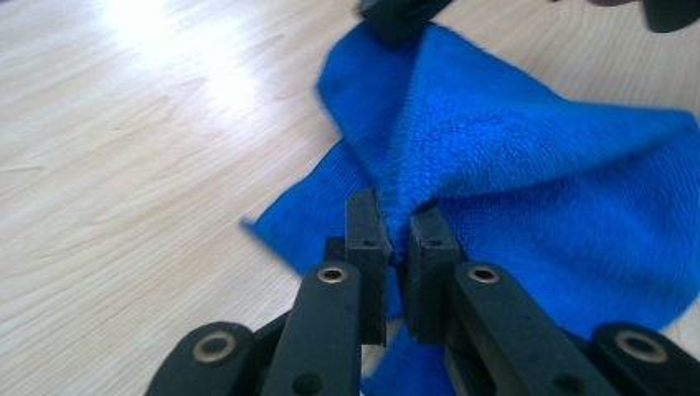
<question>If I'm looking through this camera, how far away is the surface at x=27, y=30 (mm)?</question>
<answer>252 millimeters</answer>
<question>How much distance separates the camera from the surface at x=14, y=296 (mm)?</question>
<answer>141 millimeters</answer>
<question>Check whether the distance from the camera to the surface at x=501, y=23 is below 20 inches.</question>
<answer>yep</answer>
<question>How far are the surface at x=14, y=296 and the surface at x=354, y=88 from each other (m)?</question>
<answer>0.167 meters</answer>
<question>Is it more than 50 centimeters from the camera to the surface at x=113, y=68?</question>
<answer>nope</answer>
